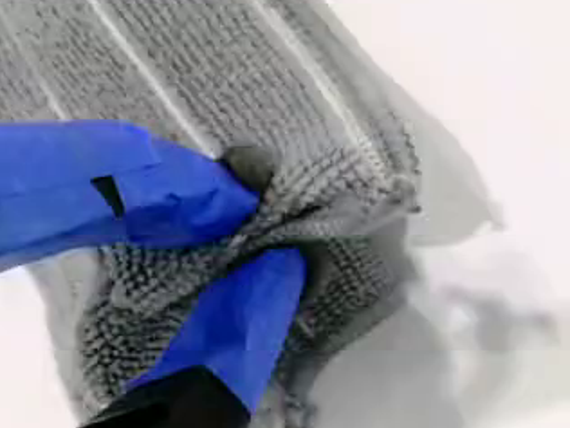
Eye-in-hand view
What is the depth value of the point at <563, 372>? 0.158 metres.
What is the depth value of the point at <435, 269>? 0.165 metres.
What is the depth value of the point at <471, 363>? 0.166 metres.
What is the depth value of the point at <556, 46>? 0.143 metres.
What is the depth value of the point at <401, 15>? 0.158 metres.
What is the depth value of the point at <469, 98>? 0.154 metres.
